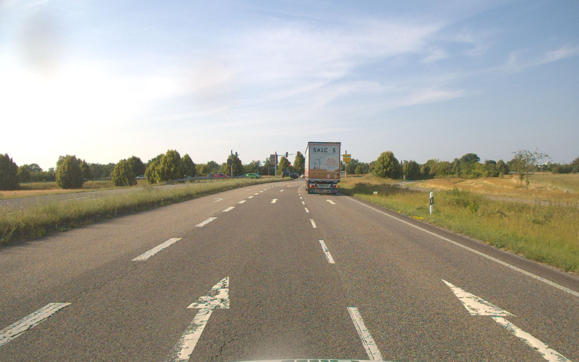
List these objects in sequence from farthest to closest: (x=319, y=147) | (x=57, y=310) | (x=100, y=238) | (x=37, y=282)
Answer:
(x=319, y=147) > (x=100, y=238) > (x=37, y=282) > (x=57, y=310)

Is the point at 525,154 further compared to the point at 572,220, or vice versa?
the point at 525,154

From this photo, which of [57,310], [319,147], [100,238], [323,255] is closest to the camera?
[57,310]

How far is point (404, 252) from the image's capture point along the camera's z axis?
9.83 m

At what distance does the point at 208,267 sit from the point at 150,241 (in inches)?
141

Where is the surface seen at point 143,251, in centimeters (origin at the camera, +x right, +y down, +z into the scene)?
(-289, 132, 968)

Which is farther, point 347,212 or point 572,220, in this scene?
point 347,212

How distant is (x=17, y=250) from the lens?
32.0ft

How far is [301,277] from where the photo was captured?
7342 millimetres

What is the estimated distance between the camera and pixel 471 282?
7149 millimetres

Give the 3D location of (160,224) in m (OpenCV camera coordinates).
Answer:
(-3.94, 1.26, 14.96)

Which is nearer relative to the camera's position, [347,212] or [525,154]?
[347,212]

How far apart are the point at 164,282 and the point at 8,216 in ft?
25.6

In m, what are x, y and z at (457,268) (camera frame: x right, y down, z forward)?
(2.83, 1.41, 8.20)

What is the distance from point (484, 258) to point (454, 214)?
387 inches

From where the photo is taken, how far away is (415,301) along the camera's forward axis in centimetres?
603

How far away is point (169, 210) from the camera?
813 inches

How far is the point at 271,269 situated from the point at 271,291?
1.40m

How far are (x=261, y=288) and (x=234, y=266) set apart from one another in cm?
168

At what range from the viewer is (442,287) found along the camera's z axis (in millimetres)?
6697

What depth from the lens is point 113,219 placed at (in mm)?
16142

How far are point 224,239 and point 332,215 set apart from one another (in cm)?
759

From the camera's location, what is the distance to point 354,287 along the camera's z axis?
669 cm
